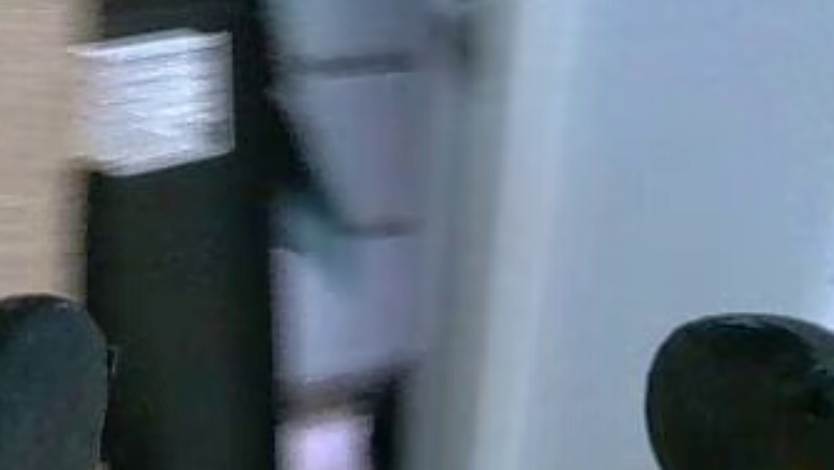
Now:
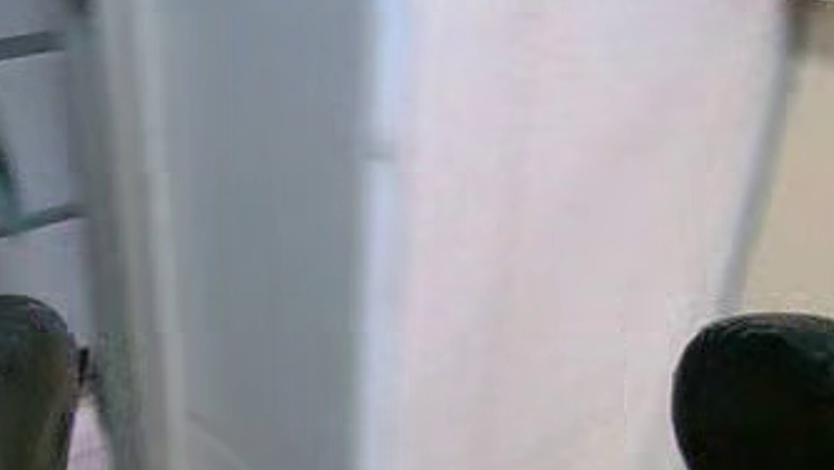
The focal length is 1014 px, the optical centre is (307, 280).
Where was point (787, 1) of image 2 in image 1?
out of view
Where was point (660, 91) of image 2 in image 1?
out of view
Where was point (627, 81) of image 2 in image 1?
out of view
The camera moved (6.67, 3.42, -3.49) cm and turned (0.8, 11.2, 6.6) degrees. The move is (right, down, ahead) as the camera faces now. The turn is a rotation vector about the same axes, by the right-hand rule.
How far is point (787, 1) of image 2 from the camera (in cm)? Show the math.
In image 1: out of view, so can't triangulate
Depth by eye ≈ 35.4 cm
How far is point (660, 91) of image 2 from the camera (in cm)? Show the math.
In image 1: out of view, so can't triangulate
Depth by eye ≈ 33.9 cm
